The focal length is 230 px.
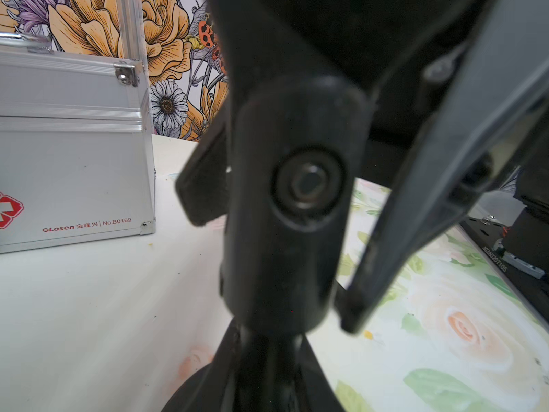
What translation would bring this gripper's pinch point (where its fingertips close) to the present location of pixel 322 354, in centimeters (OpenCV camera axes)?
(4.0, 5.8, 8.4)

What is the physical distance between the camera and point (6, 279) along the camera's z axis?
0.192m

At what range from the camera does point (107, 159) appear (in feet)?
0.696

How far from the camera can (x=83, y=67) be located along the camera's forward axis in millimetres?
177

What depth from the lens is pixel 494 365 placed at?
0.635ft

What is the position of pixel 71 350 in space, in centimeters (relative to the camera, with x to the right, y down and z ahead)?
(-14.0, 9.3, 15.7)

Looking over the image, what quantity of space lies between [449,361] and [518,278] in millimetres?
176

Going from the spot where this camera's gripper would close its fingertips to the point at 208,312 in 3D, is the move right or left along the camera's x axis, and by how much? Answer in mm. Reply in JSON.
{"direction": "left", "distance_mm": 53}

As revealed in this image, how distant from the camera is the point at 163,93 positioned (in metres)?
0.628

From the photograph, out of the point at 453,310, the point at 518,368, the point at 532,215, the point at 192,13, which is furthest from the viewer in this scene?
the point at 192,13

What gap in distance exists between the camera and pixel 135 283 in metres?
0.209

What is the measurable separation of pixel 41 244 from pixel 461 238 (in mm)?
523

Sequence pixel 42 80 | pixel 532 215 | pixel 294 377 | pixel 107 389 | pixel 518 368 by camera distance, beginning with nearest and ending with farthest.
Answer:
pixel 294 377
pixel 107 389
pixel 42 80
pixel 518 368
pixel 532 215

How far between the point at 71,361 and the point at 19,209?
0.469 ft

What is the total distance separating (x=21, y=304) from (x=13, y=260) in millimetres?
60

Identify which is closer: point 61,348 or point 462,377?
point 61,348

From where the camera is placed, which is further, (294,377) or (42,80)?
(42,80)

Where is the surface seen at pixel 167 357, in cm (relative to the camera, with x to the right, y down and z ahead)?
(-7.5, 9.9, 16.2)

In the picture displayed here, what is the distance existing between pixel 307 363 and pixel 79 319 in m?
0.194

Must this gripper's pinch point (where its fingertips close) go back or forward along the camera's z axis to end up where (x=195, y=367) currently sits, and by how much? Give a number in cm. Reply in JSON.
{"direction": "forward", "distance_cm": 6.3}

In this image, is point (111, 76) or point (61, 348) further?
point (111, 76)

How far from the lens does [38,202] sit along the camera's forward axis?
0.204m

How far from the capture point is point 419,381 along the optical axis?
17.5cm

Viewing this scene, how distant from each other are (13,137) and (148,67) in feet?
1.766

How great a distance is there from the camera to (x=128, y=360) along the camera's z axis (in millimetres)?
157

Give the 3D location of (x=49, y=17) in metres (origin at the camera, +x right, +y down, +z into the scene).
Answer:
(-0.414, -0.325, 0.401)

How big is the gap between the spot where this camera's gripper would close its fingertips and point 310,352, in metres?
0.026
